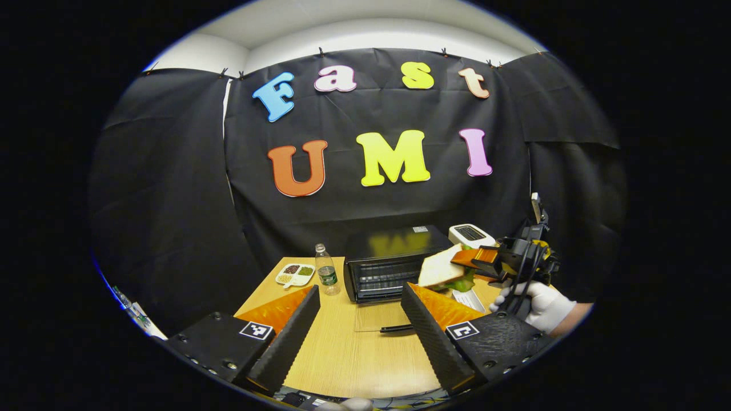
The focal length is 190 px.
How far from the camera would you say the point at (411, 289) is? 12.9 cm
Checking: how far is the point at (397, 77) from my camera right now? 69.2 cm
Range to the point at (290, 204)? 83.6 cm
